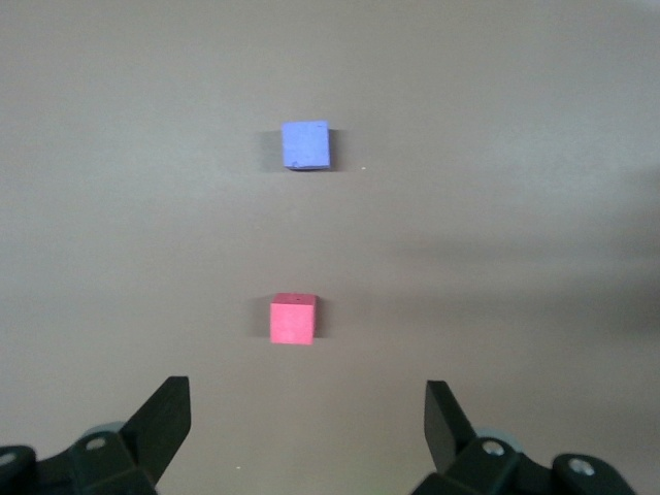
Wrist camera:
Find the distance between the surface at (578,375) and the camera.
About 25.1 inches.

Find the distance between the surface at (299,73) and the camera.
About 22.7 inches.

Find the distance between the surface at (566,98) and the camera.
About 22.8 inches.

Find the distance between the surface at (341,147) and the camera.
About 23.3 inches.

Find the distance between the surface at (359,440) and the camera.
About 25.8 inches.

